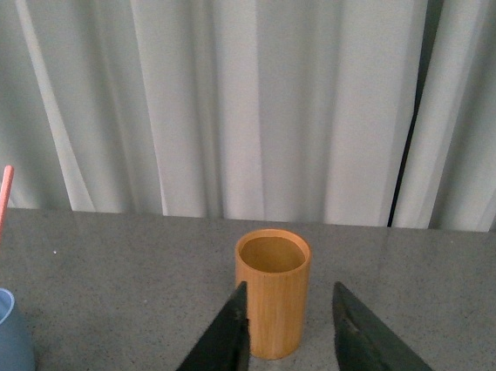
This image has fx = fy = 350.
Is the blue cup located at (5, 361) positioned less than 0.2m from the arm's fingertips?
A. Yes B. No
B.
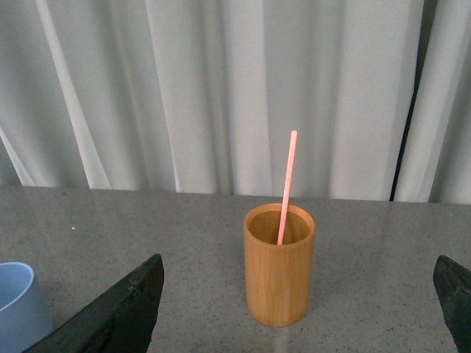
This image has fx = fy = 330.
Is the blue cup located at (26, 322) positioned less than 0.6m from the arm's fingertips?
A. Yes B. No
A.
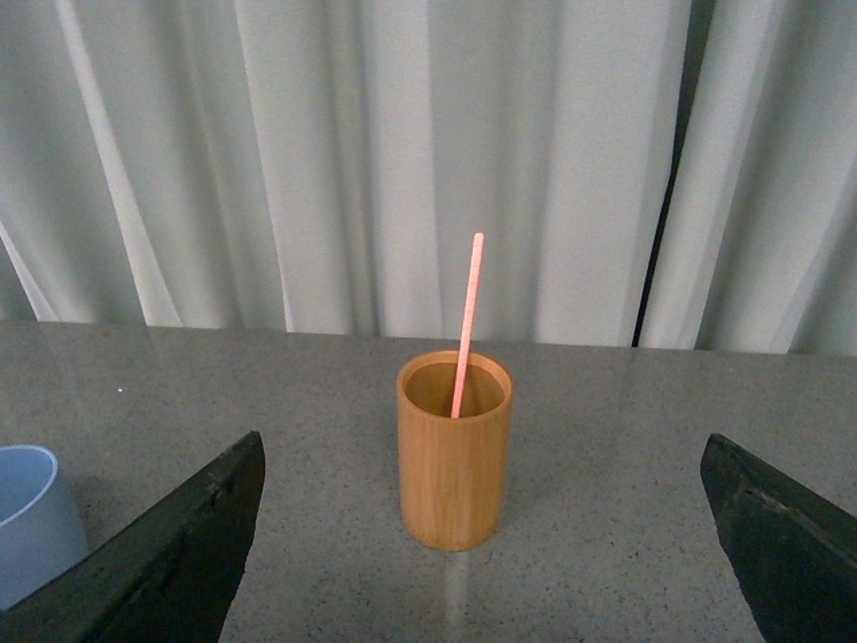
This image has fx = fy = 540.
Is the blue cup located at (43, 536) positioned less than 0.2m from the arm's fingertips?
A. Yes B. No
B.
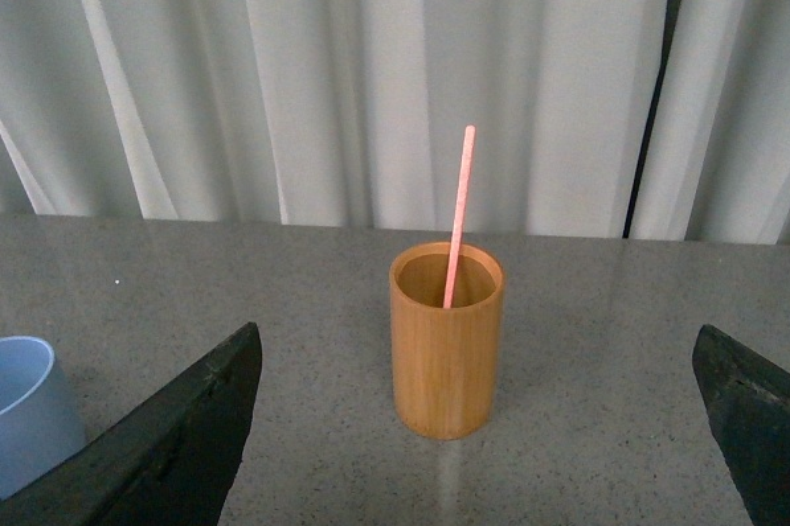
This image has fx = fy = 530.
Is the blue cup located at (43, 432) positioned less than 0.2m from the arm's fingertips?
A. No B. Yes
A.
